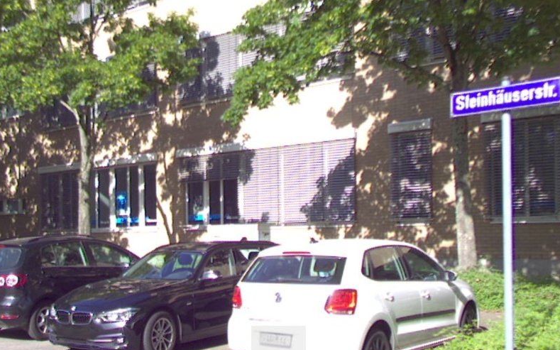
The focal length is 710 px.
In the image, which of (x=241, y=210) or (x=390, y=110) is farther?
(x=241, y=210)

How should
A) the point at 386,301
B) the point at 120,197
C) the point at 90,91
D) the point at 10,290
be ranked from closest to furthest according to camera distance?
the point at 386,301 < the point at 10,290 < the point at 90,91 < the point at 120,197

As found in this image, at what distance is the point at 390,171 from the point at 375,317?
12.7 metres

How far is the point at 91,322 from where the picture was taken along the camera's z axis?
8636mm

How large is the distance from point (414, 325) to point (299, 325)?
1.46 metres

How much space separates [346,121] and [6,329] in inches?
477

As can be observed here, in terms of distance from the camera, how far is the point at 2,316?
9850 millimetres

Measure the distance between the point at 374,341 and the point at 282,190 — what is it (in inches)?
561

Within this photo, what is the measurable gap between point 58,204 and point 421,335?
21.6m

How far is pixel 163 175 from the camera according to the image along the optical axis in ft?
78.4

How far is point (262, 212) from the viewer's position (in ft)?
70.3

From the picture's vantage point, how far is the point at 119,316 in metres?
8.41

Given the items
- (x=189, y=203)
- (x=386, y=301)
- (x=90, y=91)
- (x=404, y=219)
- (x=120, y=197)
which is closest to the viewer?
(x=386, y=301)

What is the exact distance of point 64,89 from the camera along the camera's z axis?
16935mm

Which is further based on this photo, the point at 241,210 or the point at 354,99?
the point at 241,210

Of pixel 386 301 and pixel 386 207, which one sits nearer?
pixel 386 301

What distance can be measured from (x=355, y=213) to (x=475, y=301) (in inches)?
416

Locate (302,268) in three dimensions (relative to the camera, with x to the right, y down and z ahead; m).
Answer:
(0.23, 1.03, 8.03)

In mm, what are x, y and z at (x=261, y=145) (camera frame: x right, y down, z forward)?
(-592, -859, 21421)

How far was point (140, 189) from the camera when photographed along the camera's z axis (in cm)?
2470

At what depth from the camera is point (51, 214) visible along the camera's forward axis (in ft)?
91.4

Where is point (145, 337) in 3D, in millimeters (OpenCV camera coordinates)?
(-1655, 1947, 8495)

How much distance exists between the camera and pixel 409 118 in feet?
62.9
